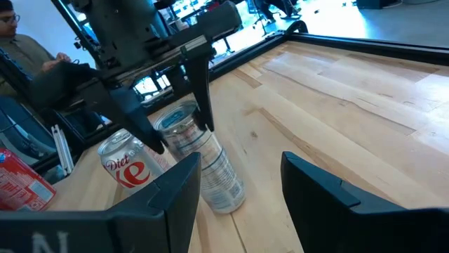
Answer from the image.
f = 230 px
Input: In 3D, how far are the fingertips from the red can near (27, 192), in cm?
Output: 42.4 centimetres
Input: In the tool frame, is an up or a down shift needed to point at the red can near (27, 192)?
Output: down
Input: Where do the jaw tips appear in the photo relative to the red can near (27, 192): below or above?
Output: above
